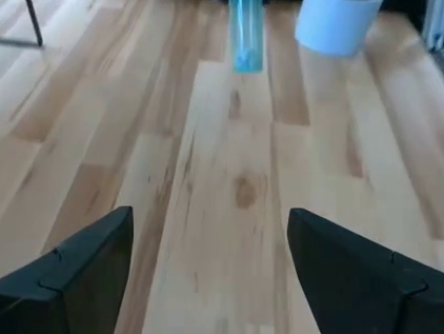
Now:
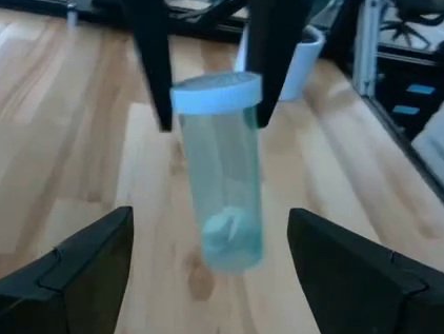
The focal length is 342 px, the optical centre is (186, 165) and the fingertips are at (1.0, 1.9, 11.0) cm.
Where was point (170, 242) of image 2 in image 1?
[224, 167]
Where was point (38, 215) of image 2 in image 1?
[127, 144]
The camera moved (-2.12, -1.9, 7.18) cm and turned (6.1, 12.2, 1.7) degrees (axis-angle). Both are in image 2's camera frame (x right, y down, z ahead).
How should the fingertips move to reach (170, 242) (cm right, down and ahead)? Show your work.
In image 1: (224, 167)
Lens distortion: small
Without the rotation = (224, 167) rotated by (-6.1, -12.2, -1.7) degrees = (151, 204)
Parallax in y = 204 - 242 = -38 px
Pixels from centre = 204 - 165 = 39 px
Depth = (focal length · move down - pixels from centre · move ahead) / parallax = (342 · (-1.9) - 39 · 7.18) / (-38) = (-649.8 - 280.02) / (-38) = -929.82 / (-38) = 24.5 cm
Right of the camera = (x - centre x) · depth / focal length = (170 - 186) · 24.5 / 342 = -1.1 cm
Down from the camera = (y - centre y) · depth / focal length = (242 - 165) · 24.5 / 342 = 5.5 cm
Offset = (right, down, depth) - fingertips = (-1.1, 5.5, 24.5) - (1.0, 1.9, 11.0) = (-2.1, 3.6, 13.5) cm
Between the fingers? no
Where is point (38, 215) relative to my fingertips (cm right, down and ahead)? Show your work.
In image 1: (127, 144)
Lens distortion: small
Without the rotation = (127, 144) rotated by (-6.1, -12.2, -1.7) degrees = (48, 183)
Parallax in y = 183 - 215 = -32 px
Pixels from centre = 183 - 165 = 18 px
Depth = (focal length · move down - pixels from centre · move ahead) / parallax = (342 · (-1.9) - 18 · 7.18) / (-32) = (-649.8 - 129.24) / (-32) = -779.04 / (-32) = 24.3 cm
Right of the camera = (x - centre x) · depth / focal length = (38 - 186) · 24.3 / 342 = -10.5 cm
Down from the camera = (y - centre y) · depth / focal length = (215 - 165) · 24.3 / 342 = 3.6 cm
Offset = (right, down, depth) - fingertips = (-10.5, 3.6, 24.3) - (1.0, 1.9, 11.0) = (-11.5, 1.7, 13.3) cm
Between the fingers? no
